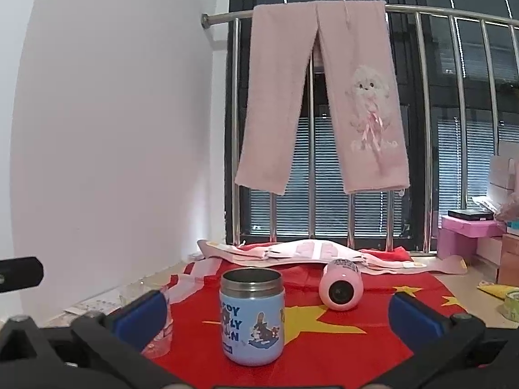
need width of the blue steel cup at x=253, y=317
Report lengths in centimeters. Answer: 8 cm
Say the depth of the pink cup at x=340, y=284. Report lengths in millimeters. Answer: 589 mm
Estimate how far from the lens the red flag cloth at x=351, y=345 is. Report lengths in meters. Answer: 0.45 m
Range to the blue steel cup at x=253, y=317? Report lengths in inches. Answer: 15 in
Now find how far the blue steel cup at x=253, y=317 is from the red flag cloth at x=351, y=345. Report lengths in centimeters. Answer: 16 cm
